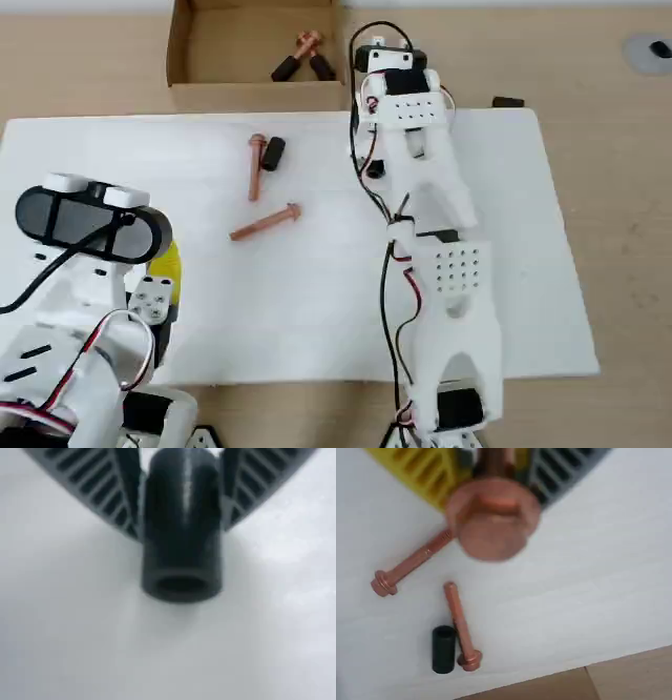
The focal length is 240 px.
What's the distance from my viewpoint to pixel x=161, y=586?
A) 17.1 centimeters
B) 10.7 centimeters

B

Estimate how far from the lens pixel x=175, y=594 is.
A) 10.9 centimeters
B) 20.6 centimeters

A

What's the distance to pixel x=175, y=590 from the camera position?
A) 6.3 centimeters
B) 31.4 centimeters
C) 18.4 centimeters
D) 10.8 centimeters

D

